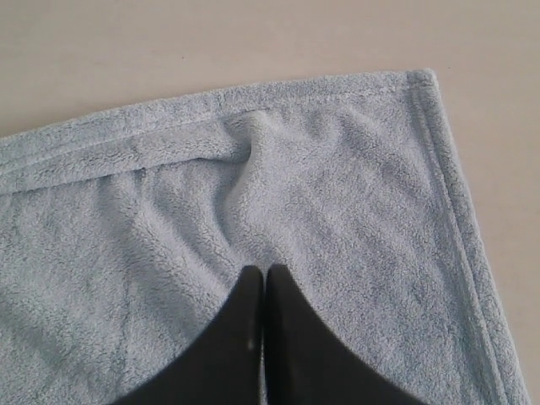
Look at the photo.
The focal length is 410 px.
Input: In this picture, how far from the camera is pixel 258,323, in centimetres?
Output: 8.6 cm.
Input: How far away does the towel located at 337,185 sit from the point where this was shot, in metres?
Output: 0.315 m.
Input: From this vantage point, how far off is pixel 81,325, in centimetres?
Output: 26.5 cm.
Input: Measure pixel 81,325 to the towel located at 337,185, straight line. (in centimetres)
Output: 19.9 cm.
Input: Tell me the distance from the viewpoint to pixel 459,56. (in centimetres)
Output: 37.4 cm.
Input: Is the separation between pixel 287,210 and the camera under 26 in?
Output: Yes.
